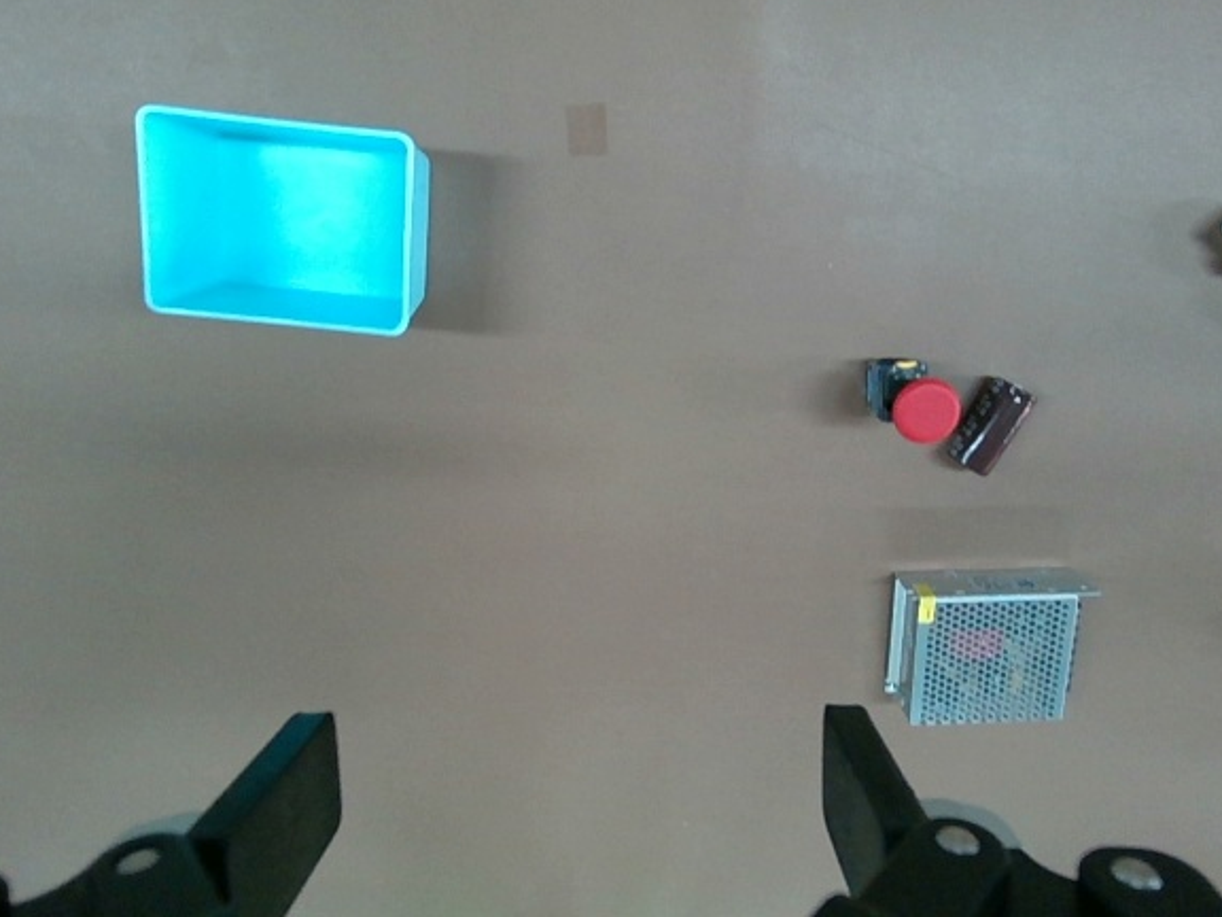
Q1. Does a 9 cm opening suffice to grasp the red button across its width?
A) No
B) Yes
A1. B

